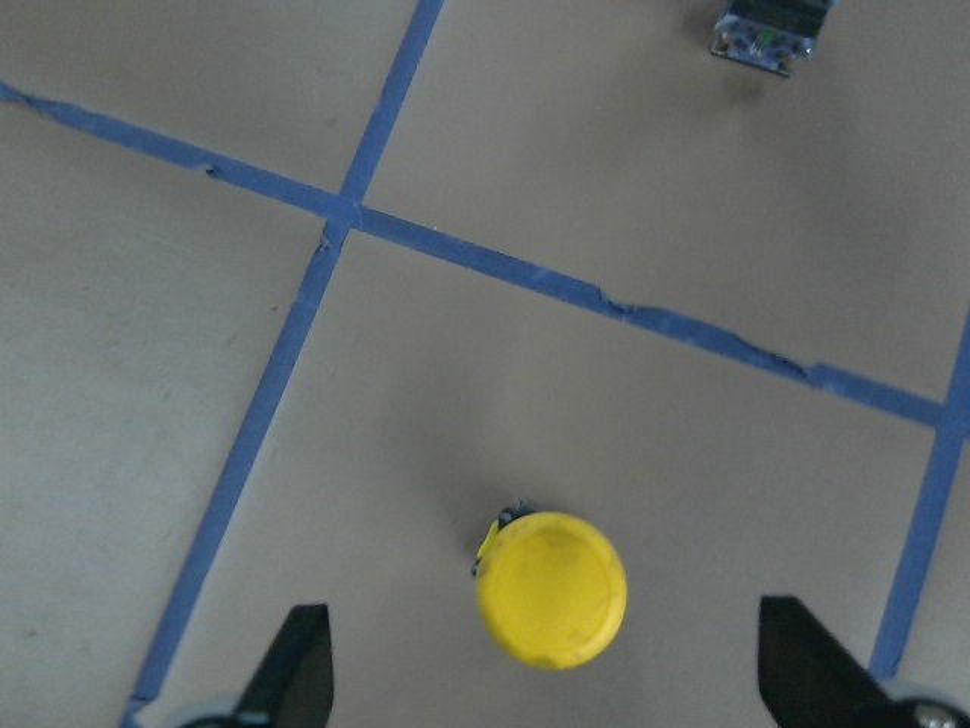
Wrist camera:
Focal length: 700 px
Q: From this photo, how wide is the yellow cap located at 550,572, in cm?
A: I'd put it at 4.5 centimeters.
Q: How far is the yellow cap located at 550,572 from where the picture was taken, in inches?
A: That's 8.3 inches.
